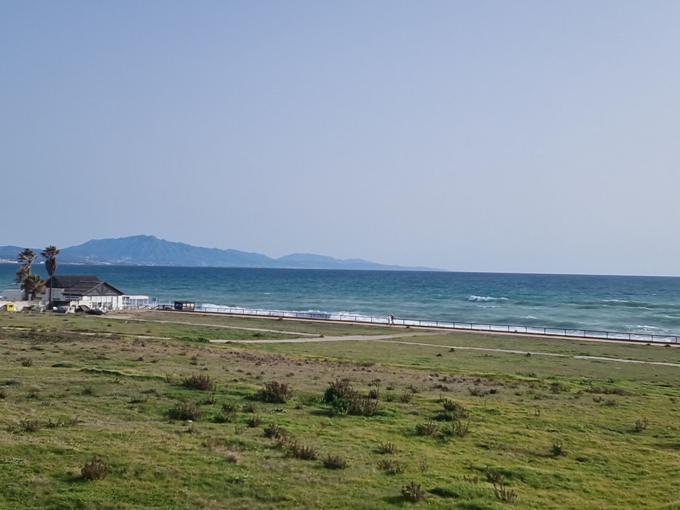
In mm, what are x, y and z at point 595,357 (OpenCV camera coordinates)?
(19487, 7803, 45875)

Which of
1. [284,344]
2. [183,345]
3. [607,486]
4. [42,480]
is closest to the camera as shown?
[42,480]

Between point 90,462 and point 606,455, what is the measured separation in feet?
39.7

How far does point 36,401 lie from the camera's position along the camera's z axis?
653 inches

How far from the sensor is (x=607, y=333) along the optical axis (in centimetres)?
6638

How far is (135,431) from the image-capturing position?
14.0 meters

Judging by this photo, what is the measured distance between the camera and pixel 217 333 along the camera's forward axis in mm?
53719

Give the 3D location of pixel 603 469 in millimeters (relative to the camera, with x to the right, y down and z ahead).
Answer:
(6162, 5012, 14039)

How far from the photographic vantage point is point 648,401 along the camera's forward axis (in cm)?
2395

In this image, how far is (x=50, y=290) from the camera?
79.2m

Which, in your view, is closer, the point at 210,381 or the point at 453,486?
the point at 453,486

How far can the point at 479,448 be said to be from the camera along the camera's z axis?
15.0 metres

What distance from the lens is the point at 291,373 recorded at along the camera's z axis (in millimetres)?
26656

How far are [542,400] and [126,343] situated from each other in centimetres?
2556

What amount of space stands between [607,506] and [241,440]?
785 centimetres

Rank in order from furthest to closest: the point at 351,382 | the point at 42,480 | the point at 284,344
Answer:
1. the point at 284,344
2. the point at 351,382
3. the point at 42,480

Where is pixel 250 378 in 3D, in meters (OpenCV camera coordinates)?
(-3.55, 4.92, 23.88)

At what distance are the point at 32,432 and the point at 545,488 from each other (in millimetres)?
11164

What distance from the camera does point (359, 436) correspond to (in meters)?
15.3

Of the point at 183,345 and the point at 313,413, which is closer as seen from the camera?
the point at 313,413

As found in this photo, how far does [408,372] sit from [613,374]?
1330 centimetres

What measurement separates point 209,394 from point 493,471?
997 cm

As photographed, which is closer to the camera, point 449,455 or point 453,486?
point 453,486
